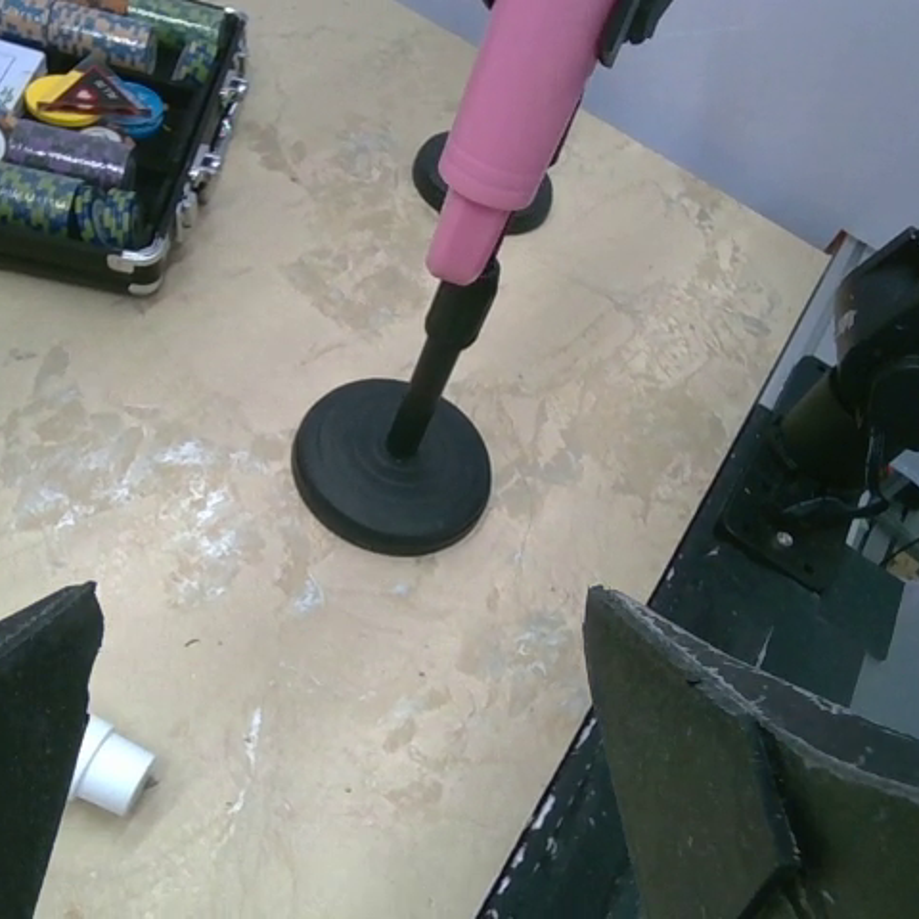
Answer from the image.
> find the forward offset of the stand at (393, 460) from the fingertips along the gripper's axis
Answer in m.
Close to 0.216 meters.
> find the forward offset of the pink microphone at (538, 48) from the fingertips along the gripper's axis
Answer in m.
Close to 0.156 meters.
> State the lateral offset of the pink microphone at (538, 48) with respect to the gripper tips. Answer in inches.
From here, 2.0 inches to the right.
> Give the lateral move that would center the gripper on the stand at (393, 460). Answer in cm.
I'd say 1.3 centimeters to the right.
